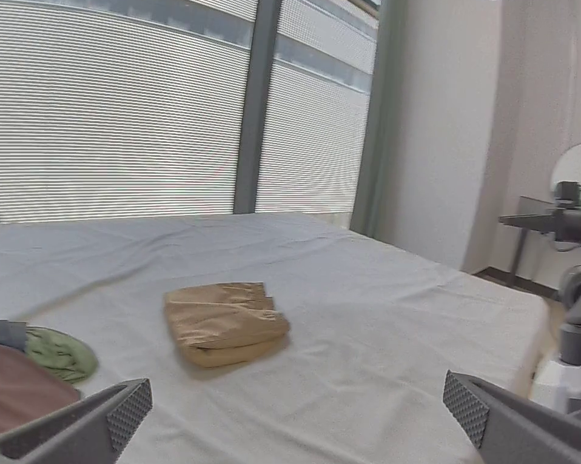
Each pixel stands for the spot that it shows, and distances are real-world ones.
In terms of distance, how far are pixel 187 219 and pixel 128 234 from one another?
36.5 cm

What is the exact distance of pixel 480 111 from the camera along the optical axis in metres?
1.810

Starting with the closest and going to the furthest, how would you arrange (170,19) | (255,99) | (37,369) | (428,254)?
1. (37,369)
2. (170,19)
3. (255,99)
4. (428,254)

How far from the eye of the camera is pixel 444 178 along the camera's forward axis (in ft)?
6.642

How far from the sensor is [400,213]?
2269mm

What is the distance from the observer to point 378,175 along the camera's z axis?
7.529 feet

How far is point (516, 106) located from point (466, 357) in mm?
2337

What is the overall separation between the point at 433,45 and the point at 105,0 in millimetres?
2071

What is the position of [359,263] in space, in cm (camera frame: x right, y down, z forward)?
(26.3, 12.0, 118.5)

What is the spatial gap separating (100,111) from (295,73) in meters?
1.147

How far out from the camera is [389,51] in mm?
2052

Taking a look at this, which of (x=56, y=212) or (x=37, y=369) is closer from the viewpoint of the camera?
(x=37, y=369)

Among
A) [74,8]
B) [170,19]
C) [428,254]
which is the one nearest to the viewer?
[74,8]

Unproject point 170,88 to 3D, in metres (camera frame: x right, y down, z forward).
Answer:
(-0.586, -0.699, 1.392)

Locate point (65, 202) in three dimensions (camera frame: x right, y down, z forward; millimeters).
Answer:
(-1001, -129, 1209)

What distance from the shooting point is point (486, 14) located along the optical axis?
5.389ft

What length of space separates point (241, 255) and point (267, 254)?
0.100 metres

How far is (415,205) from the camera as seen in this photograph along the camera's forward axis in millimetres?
2183

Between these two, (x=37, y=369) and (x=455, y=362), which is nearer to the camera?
(x=37, y=369)

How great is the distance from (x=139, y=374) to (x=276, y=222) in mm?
1232

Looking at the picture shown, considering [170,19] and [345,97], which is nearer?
[170,19]

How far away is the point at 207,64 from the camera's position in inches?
58.13

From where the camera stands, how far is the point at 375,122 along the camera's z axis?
2.167 m
